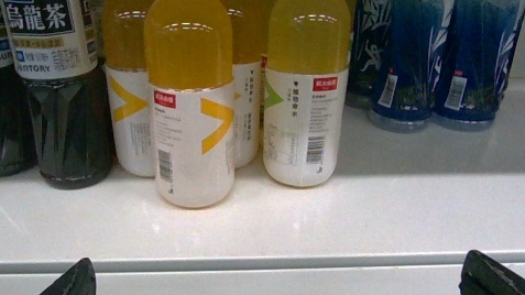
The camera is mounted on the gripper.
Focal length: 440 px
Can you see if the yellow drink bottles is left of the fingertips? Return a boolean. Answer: True
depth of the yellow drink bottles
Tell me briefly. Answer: From the lens, the yellow drink bottles is about 30.1 cm away.
